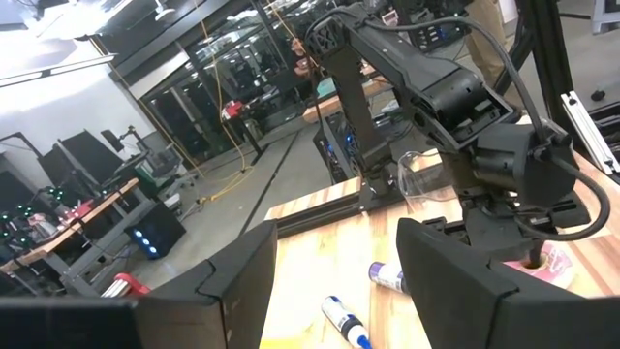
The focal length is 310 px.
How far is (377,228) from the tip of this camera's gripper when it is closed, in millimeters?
596

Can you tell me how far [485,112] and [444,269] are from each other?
310mm

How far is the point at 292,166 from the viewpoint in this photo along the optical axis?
3958 mm

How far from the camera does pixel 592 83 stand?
2.20 meters

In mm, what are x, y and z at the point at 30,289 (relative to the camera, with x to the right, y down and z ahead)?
(-2531, 1003, 2791)

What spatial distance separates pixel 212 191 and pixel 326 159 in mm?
2664

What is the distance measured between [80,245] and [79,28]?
2998 mm

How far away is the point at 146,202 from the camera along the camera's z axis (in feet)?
12.02

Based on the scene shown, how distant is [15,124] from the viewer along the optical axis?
3502 mm

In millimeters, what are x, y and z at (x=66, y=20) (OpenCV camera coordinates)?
(-3016, -1925, 3808)

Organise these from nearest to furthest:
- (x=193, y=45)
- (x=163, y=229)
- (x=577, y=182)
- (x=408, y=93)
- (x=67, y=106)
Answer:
(x=408, y=93) < (x=577, y=182) < (x=163, y=229) < (x=67, y=106) < (x=193, y=45)

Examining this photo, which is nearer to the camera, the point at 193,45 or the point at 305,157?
the point at 305,157

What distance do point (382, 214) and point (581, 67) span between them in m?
2.81

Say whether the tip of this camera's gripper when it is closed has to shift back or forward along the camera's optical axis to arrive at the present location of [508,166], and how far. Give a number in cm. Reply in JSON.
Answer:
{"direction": "forward", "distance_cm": 17.4}

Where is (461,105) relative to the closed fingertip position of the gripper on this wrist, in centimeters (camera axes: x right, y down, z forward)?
(14.6, -9.5, 21.6)

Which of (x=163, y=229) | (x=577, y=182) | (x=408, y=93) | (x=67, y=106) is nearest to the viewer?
(x=408, y=93)

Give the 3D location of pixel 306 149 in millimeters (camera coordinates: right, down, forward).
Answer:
(-74, -373, 4204)

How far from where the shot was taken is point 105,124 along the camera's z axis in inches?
172.67

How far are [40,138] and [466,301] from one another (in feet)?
15.91

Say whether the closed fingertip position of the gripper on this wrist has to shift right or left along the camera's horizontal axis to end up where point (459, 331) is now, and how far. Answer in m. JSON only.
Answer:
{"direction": "right", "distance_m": 0.023}

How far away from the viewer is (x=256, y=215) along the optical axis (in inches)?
125.33

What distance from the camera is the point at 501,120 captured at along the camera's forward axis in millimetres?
320

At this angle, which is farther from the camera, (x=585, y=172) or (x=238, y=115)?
(x=238, y=115)

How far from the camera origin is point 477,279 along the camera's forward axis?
0.06 m

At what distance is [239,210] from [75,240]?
1569mm

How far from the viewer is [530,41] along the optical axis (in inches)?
20.59
